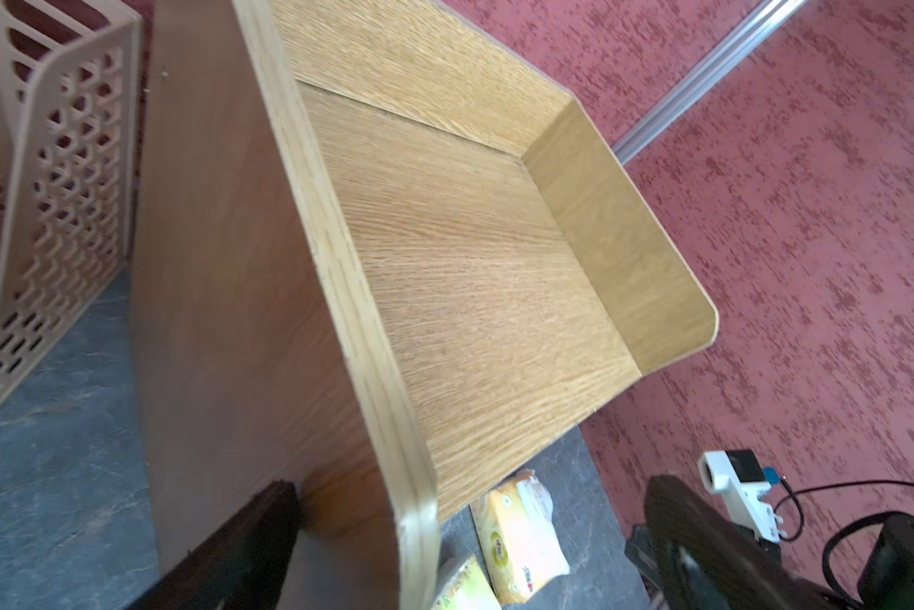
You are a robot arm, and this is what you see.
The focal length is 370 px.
the lattice file holder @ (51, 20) offset from gripper (L/R):
left: 28 cm
axial distance tip to the lattice file holder:
23 cm
the lattice file holder vertical misalignment, end effector frame:
up: 13 cm
